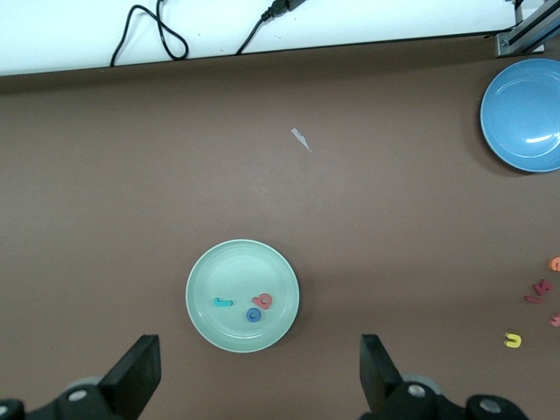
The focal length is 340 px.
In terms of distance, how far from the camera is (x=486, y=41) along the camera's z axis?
604mm

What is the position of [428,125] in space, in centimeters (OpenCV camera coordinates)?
(26.1, -15.9, 60.6)

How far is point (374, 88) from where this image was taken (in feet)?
2.00

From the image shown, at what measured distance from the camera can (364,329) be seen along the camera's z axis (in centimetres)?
60.5

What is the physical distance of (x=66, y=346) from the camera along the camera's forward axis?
0.62 m

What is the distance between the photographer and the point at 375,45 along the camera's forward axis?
609 millimetres

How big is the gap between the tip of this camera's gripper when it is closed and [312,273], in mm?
451

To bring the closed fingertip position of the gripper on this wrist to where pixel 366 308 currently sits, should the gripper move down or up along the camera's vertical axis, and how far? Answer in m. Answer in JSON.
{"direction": "down", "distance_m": 0.107}

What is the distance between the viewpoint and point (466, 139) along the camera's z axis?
1.982 ft

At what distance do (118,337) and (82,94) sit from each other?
450mm

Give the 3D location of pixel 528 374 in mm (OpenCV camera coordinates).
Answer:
(437, 287, 599)

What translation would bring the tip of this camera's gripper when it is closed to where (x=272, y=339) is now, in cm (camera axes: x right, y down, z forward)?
(-0.7, 15.6, 42.1)

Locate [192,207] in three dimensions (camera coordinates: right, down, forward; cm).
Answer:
(-16.4, -1.1, 61.3)

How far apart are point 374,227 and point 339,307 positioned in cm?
15.7

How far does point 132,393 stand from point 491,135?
26.19 inches

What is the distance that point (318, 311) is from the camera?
23.90 inches

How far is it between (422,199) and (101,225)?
0.58 meters

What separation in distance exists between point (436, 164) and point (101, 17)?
0.67m

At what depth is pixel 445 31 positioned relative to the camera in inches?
23.91

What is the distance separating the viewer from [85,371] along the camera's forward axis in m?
0.61

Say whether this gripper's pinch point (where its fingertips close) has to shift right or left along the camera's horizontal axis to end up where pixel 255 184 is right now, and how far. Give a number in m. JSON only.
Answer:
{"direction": "left", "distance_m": 0.038}

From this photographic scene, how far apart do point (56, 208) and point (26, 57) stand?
0.29 m
